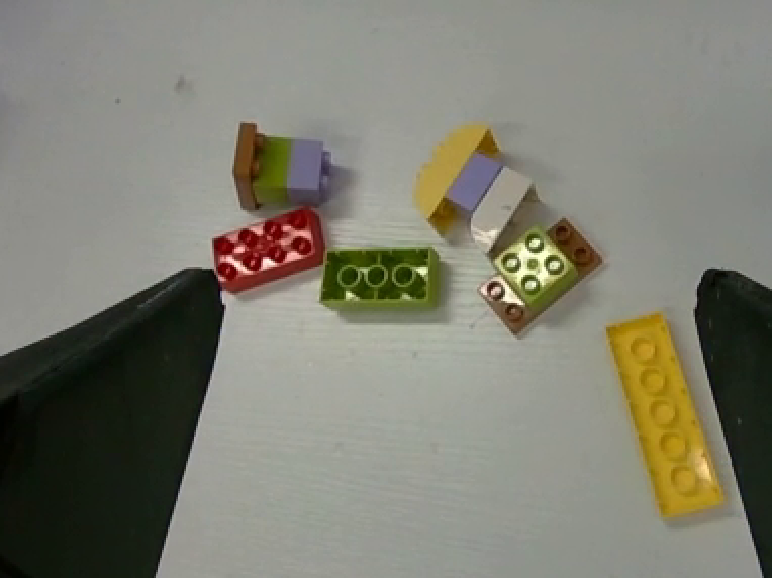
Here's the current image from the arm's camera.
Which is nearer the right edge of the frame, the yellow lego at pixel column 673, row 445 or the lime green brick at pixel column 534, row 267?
the yellow lego
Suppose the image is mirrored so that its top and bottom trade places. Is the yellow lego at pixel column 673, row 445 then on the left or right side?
right
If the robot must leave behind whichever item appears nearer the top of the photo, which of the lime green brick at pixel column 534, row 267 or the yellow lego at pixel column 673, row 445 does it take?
the yellow lego
